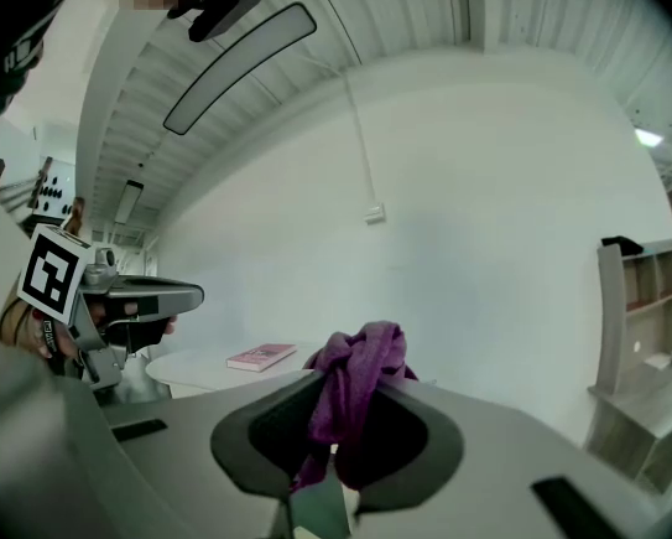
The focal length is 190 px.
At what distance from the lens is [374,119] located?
0.837 metres

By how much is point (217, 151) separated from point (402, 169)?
5.801 ft

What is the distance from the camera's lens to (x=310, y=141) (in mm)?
999

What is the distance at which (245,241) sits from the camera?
114.0 cm

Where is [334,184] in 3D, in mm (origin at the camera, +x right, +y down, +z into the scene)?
(-7, -426, 893)

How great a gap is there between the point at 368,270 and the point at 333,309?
9.20 inches

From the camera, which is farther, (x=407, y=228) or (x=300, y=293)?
(x=300, y=293)

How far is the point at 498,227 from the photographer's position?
566 millimetres

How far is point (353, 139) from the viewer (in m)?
0.877

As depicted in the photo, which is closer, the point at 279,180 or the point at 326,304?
the point at 326,304

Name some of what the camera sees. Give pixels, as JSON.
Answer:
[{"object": "cloth", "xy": [357, 361]}]

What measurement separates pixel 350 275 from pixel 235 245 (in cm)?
85.2

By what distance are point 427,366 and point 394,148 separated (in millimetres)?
961

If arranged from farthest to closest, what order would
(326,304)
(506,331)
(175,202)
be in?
(175,202), (326,304), (506,331)

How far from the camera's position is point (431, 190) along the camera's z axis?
69.1 centimetres

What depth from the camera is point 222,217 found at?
1.298 meters

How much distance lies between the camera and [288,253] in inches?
38.30

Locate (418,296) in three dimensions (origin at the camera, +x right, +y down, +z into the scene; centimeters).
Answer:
(31.8, 10.2, 67.5)
